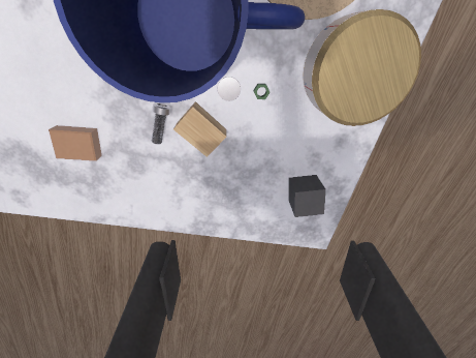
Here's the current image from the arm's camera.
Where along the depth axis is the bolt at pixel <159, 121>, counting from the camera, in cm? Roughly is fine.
Approximately 23 centimetres.
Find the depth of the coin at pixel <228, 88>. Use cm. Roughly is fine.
Roughly 23 centimetres.
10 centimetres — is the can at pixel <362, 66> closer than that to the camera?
no
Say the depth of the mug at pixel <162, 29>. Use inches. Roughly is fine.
About 8 inches from the camera.
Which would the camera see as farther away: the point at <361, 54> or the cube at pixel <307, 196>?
It would be the cube at pixel <307, 196>.
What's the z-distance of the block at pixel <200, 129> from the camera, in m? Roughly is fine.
It's about 0.23 metres away.
